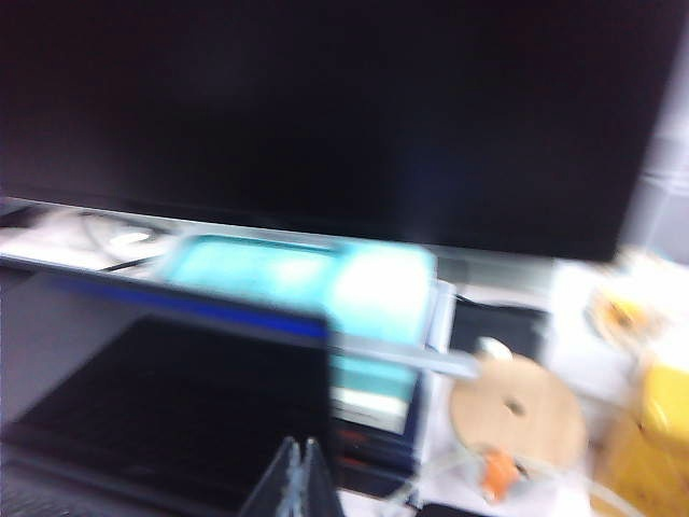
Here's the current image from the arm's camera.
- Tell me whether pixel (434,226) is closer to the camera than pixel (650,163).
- no
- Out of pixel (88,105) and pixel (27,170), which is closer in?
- pixel (88,105)
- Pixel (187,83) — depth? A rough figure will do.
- 13 inches
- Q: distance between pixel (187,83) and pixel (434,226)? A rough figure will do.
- 8 inches
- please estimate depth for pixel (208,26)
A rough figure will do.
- 12 inches
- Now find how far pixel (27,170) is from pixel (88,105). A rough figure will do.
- 4 inches
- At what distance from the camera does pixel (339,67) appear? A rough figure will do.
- 12 inches
